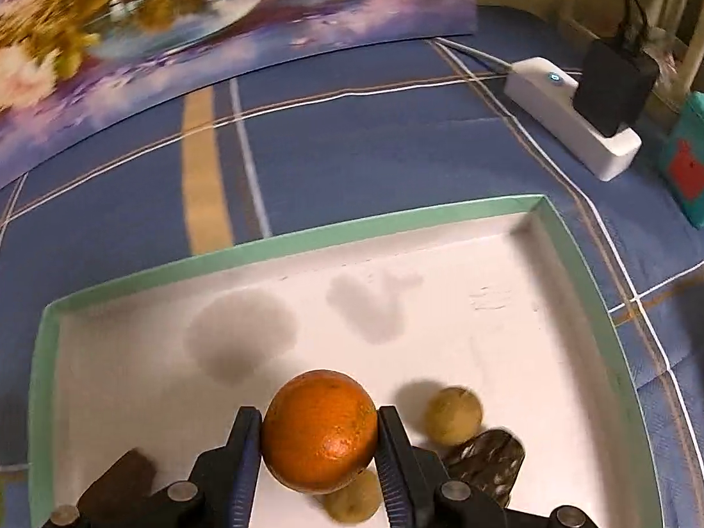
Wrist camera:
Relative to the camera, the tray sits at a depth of 19 cm.
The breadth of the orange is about 3 cm.
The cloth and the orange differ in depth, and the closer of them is the orange.
